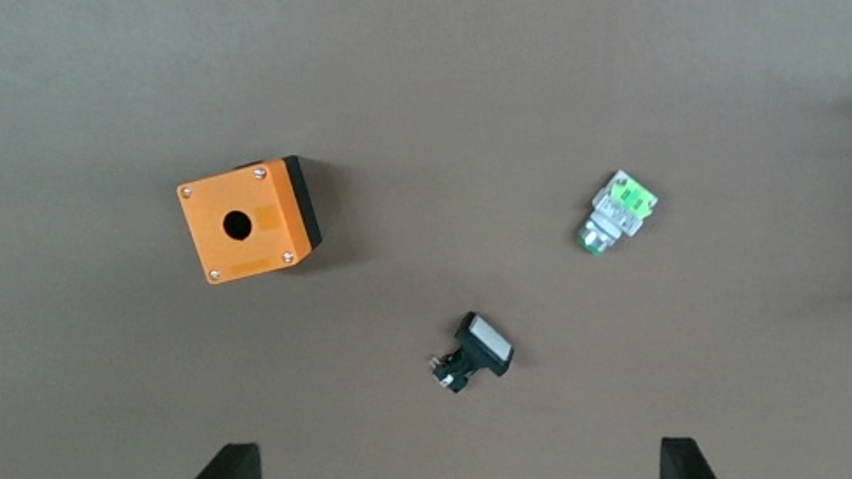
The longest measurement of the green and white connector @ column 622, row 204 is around 0.064 m.
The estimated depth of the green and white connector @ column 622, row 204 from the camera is 0.517 m.
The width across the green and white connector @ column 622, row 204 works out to 0.042 m.
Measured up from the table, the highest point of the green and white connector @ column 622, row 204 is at 0.027 m.
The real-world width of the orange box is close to 0.089 m.
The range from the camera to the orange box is 0.488 m.
